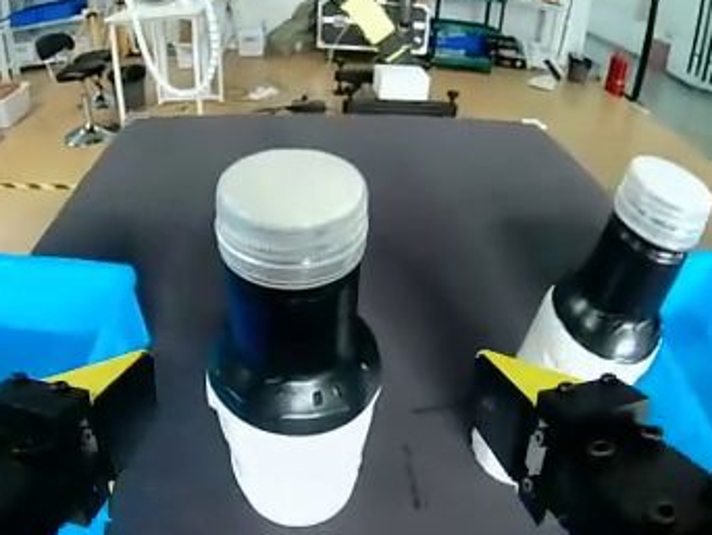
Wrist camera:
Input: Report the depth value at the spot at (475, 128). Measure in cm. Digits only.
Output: 65.0
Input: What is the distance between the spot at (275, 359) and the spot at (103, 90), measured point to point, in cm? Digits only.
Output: 296.9
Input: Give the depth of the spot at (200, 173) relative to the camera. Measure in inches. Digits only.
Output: 19.0
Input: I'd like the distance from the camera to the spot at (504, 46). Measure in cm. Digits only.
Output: 379.8
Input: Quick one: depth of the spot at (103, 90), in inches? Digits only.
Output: 92.3
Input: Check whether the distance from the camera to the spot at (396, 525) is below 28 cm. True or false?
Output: true
